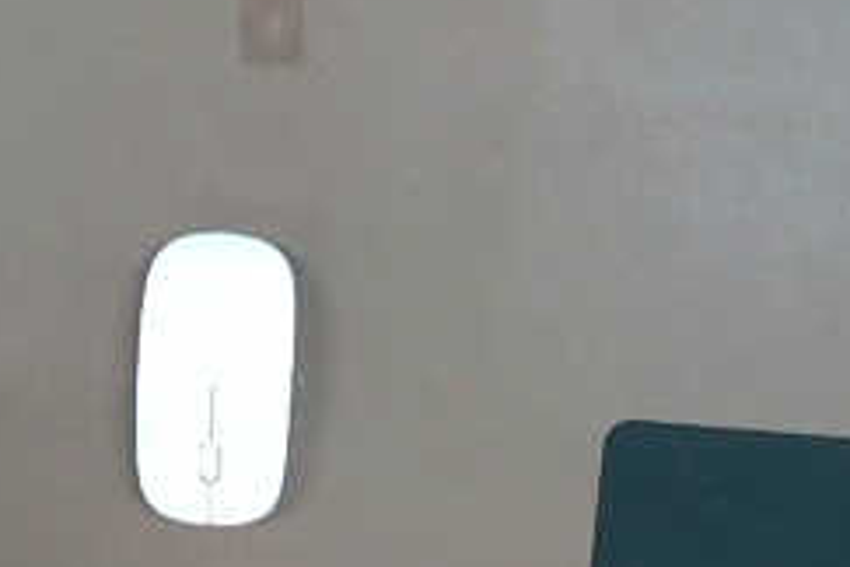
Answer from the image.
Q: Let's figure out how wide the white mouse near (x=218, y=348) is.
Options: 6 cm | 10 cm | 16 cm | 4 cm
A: 6 cm
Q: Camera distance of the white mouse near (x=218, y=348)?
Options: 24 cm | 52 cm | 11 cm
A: 52 cm
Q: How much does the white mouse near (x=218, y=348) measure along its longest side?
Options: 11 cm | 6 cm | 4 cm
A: 11 cm
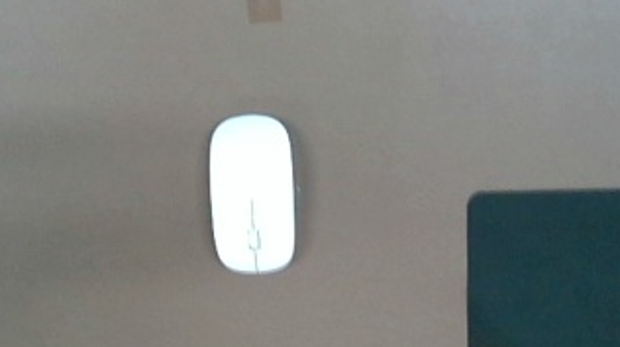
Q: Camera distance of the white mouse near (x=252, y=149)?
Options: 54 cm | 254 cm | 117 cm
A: 54 cm
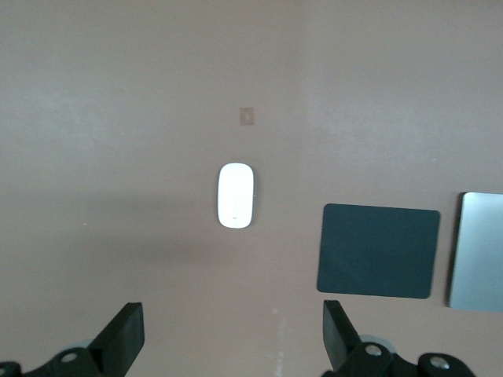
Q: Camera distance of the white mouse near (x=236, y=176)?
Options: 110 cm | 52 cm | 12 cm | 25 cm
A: 52 cm
